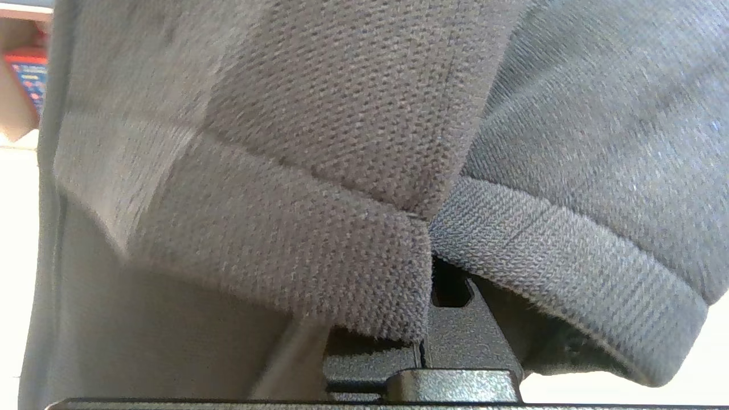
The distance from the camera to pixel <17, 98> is thirty-eight inches.
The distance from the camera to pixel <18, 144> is thirty-eight inches.
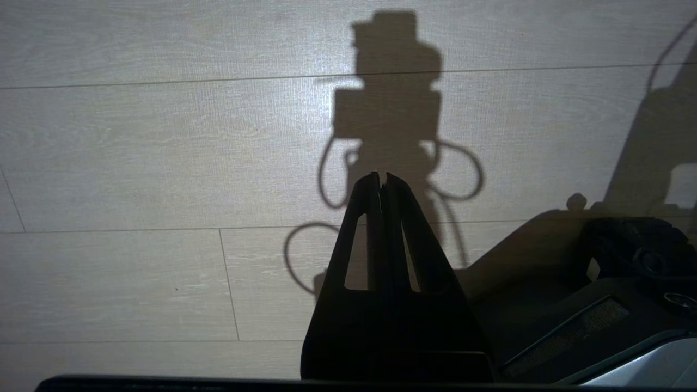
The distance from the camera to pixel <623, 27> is sixteen inches.
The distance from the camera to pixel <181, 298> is twenty-one inches.
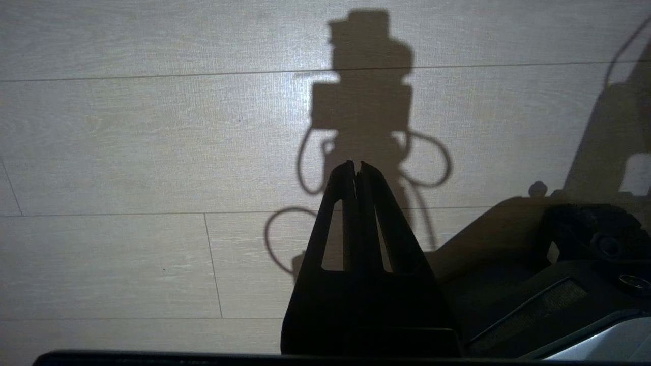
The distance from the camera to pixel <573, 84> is seventeen inches.
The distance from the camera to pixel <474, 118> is seventeen inches.
